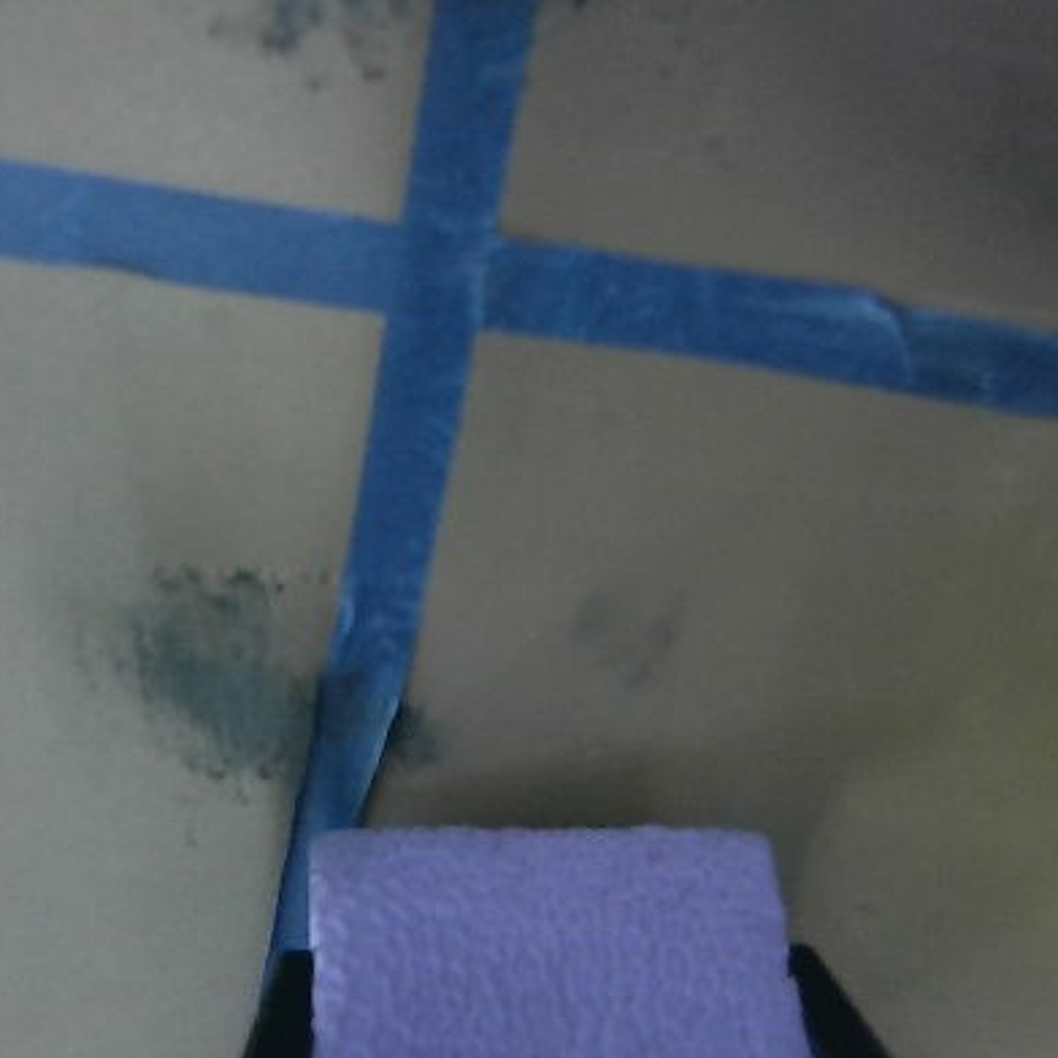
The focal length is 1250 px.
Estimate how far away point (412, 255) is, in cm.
13.4
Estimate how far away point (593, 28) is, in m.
0.126
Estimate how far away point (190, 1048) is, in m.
0.181
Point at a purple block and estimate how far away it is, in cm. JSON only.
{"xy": [558, 1016], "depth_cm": 13.8}
